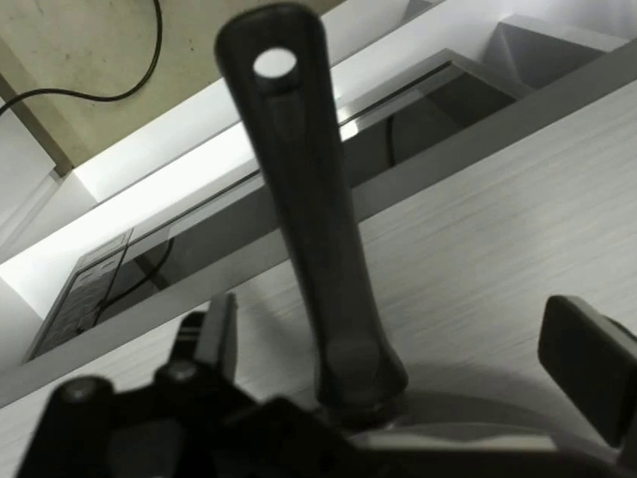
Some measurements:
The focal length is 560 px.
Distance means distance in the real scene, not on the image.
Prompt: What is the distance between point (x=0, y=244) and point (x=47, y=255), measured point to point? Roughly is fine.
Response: Around 12 cm

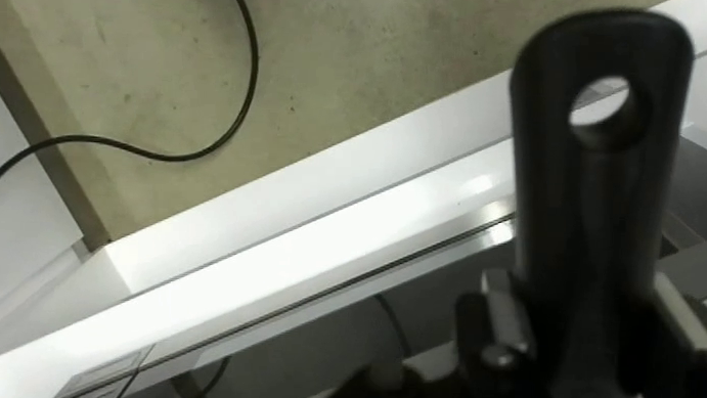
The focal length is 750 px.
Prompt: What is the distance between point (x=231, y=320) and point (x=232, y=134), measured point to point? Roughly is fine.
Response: Around 59 cm

